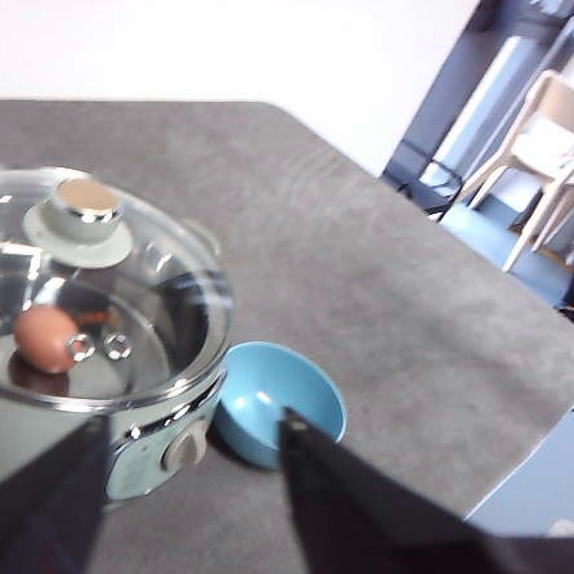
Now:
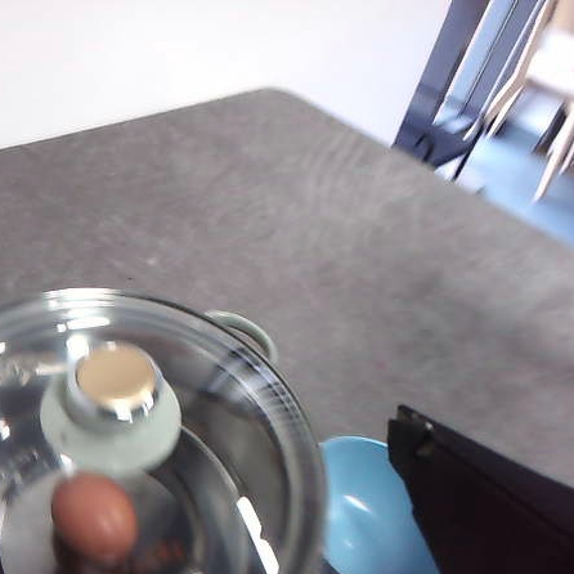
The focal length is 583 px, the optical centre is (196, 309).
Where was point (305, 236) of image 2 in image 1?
[271, 217]
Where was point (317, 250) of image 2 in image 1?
[279, 229]
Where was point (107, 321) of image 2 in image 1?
hidden
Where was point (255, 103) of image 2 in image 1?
[250, 112]
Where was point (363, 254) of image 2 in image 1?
[318, 240]
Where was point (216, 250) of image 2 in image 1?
[191, 210]
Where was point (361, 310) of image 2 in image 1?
[306, 279]
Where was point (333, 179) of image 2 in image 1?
[306, 181]
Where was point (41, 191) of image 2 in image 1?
[47, 136]
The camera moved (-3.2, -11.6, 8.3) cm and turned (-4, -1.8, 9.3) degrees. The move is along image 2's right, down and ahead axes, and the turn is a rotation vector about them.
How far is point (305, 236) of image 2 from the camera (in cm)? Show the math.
Match in image 1: (271, 217)
Lens distortion: small
Corrected for the turn = (271, 217) rotated by (4, 1.8, -9.3) degrees = (271, 162)
Shift in y = 162 - 236 = -74 px
Pixels from centre = 162 - 309 = -147 px
Depth = (focal length * move down - pixels from centre * move ahead) / shift = (583 * (-11.6) - (-147) * 8.3) / (-74) = (-6762.8 - (-1220.1)) / (-74) = -5542.7 / (-74) = 74.9 cm
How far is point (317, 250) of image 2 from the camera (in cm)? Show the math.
Match in image 1: (279, 229)
Lens distortion: small
Corrected for the turn = (279, 229) rotated by (4, 1.8, -9.3) degrees = (281, 173)
Shift in y = 173 - 250 = -77 px
Pixels from centre = 173 - 309 = -136 px
Depth = (focal length * move down - pixels from centre * move ahead) / shift = (583 * (-11.6) - (-136) * 8.3) / (-77) = (-6762.8 - (-1128.8)) / (-77) = -5634 / (-77) = 73.2 cm
